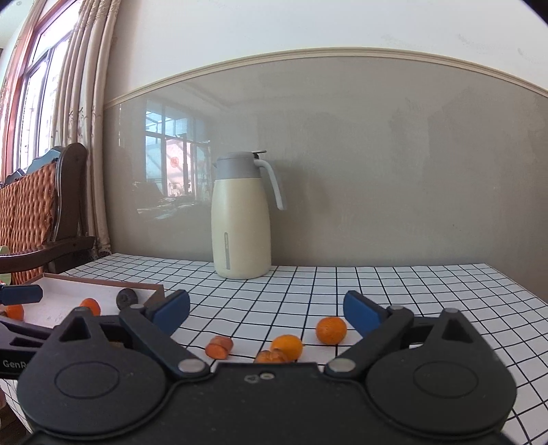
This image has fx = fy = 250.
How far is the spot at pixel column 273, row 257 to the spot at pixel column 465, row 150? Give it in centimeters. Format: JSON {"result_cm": 59.3}
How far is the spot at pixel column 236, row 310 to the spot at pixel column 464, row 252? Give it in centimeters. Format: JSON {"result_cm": 58.8}
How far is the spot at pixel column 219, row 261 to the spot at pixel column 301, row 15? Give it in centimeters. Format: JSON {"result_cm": 72.0}
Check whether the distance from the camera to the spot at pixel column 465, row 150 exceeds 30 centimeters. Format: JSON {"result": true}
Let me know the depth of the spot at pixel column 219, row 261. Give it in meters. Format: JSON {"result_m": 0.549}
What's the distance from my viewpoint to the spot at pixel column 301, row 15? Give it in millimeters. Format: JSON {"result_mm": 538}
